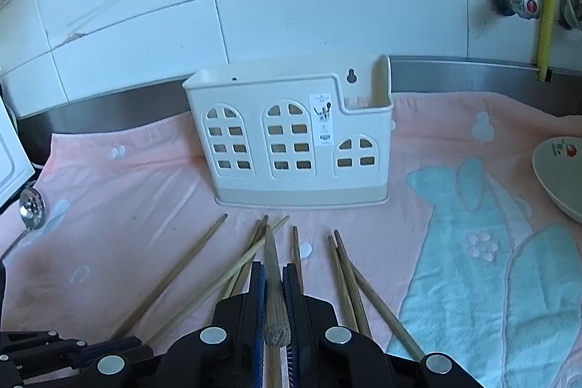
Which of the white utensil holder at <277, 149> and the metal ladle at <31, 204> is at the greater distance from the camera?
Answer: The metal ladle.
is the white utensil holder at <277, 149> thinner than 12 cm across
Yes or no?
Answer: No.
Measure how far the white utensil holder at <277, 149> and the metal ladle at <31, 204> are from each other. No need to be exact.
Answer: Around 37 cm.
